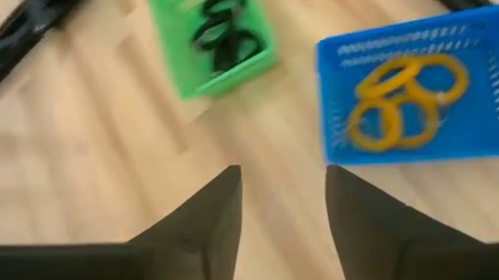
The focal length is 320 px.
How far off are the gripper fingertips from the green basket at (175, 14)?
35 cm
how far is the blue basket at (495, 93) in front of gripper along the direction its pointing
17 cm
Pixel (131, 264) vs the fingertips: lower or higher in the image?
lower
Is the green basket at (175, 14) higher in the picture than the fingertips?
yes
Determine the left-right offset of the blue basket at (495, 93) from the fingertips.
19 cm to the right
